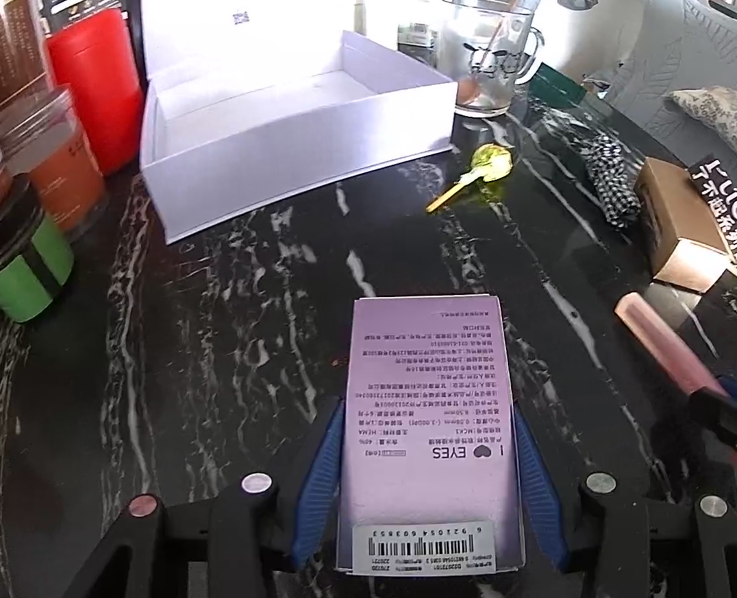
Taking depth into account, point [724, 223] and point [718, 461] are 166 millimetres apart.
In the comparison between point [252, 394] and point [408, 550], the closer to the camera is point [408, 550].
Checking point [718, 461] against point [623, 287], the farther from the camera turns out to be point [623, 287].
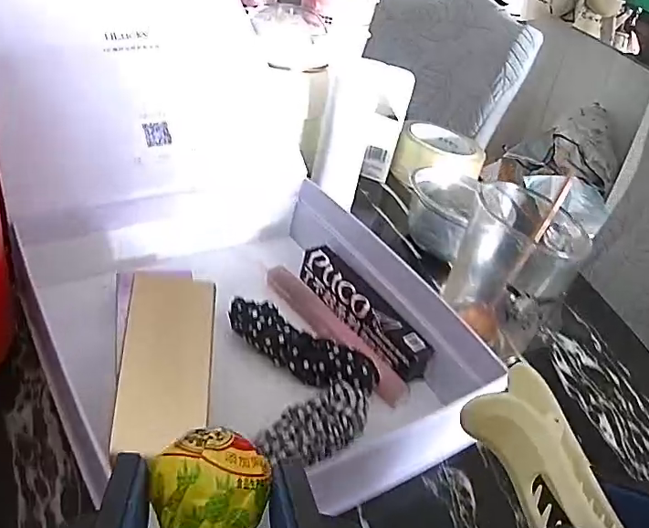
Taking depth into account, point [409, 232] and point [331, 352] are 213 millimetres apart.
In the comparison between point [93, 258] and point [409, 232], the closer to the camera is point [93, 258].
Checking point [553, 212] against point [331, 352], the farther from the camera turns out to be point [553, 212].
